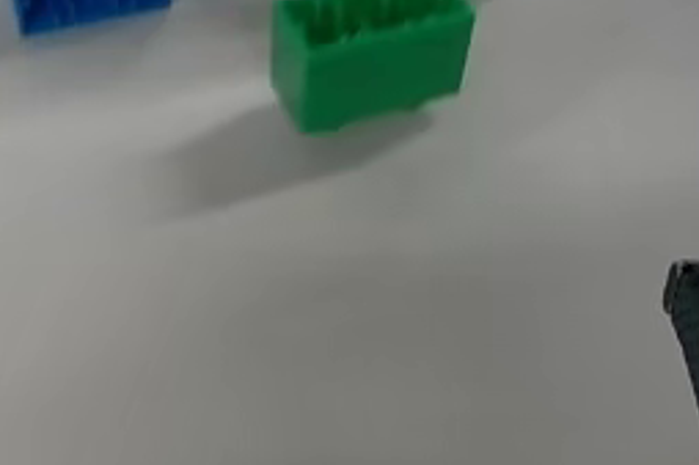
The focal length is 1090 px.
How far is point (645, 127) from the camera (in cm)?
19.7
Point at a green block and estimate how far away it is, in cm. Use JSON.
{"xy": [359, 48], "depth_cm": 18.3}
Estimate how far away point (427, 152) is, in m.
0.196
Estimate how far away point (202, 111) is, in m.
0.206
